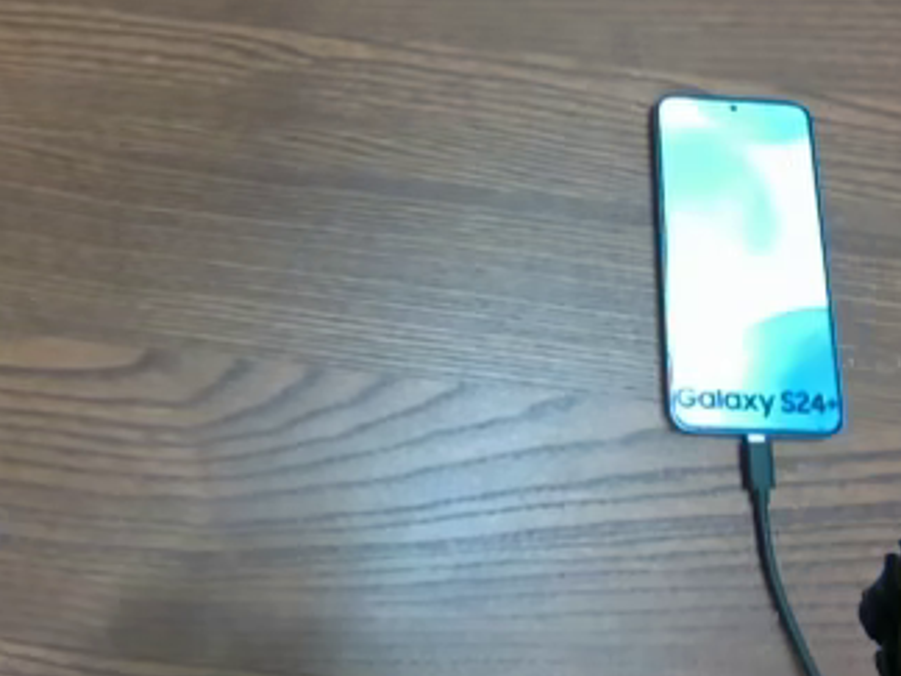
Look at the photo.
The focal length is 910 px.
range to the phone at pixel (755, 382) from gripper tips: 33 cm
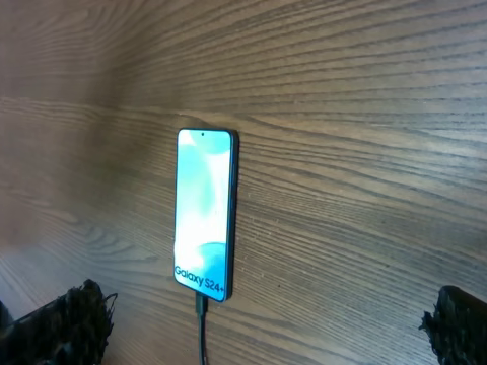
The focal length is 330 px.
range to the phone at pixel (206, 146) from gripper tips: 22 cm
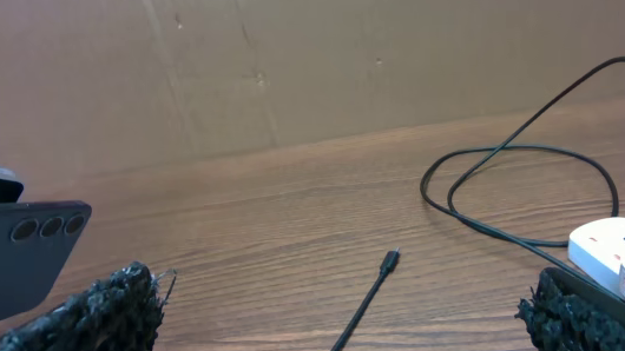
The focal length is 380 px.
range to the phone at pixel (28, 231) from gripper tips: 22 cm
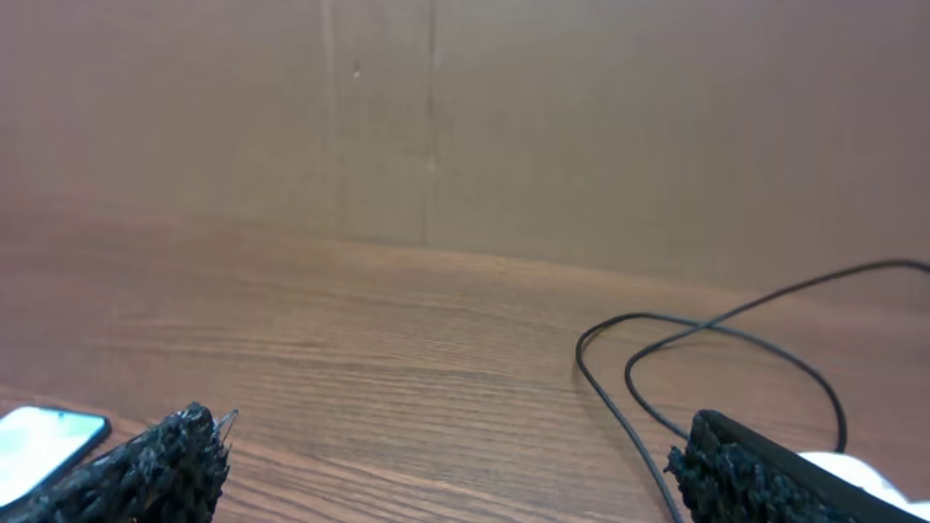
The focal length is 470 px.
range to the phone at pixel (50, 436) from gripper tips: 37 cm
